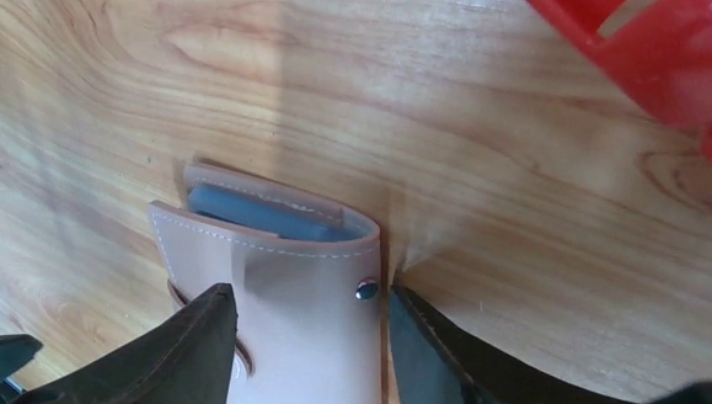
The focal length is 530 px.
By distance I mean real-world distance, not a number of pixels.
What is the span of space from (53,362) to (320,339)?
303 millimetres

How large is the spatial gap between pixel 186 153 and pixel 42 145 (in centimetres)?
9.4

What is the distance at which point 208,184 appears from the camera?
17.0 cm

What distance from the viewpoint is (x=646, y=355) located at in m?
0.119

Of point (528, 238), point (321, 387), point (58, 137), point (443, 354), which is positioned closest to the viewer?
point (443, 354)

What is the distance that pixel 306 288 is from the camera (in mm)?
144

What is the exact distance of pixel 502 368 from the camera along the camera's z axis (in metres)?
0.085

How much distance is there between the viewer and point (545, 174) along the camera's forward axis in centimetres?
11.2

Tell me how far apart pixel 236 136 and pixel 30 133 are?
4.95 inches

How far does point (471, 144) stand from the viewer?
11.8cm

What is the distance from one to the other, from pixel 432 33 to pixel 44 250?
0.824ft

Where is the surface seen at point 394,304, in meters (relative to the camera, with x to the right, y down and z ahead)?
(0.010, 0.028, 0.142)

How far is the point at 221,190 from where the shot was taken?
0.166 metres

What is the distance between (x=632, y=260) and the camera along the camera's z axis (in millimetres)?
111

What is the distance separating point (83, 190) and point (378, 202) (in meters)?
0.147

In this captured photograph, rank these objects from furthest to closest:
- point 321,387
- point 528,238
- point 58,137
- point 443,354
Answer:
point 58,137
point 321,387
point 528,238
point 443,354

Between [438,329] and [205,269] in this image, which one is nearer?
[438,329]

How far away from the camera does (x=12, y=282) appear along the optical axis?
0.326 meters

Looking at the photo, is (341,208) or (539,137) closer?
(539,137)

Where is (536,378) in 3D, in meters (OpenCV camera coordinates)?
(0.027, 0.027, 0.080)

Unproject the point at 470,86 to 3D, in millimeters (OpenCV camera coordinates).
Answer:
(23, -24, 112)

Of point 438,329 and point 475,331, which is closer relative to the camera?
point 438,329

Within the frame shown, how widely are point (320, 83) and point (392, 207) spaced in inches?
1.42
